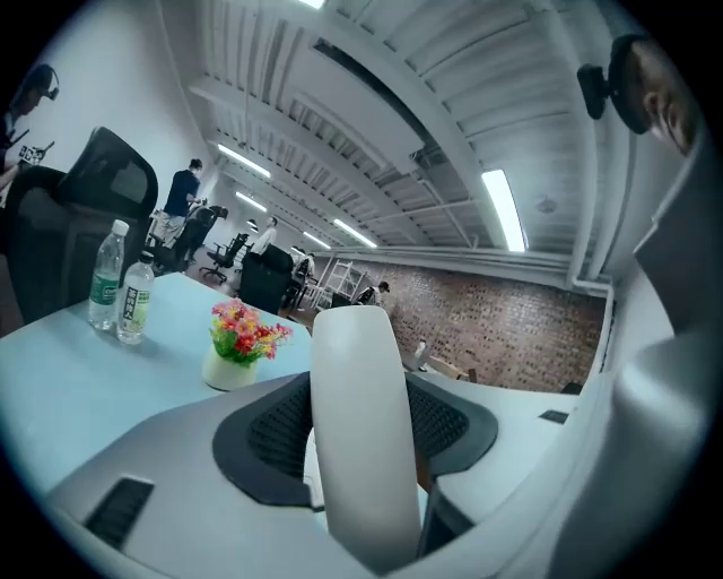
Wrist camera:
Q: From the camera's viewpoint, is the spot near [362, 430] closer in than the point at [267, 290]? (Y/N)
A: Y
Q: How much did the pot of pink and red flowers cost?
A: The photo can't show what the flowers cost.
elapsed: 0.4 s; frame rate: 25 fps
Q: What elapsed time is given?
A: 0.4 s
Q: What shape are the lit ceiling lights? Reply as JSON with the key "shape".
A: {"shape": "long rectangle"}
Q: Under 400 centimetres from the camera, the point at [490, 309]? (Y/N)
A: Y
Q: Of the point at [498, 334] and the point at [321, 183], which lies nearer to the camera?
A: the point at [498, 334]
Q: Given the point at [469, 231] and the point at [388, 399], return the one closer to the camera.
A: the point at [388, 399]
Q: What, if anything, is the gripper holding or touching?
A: A long, pale, rounded object
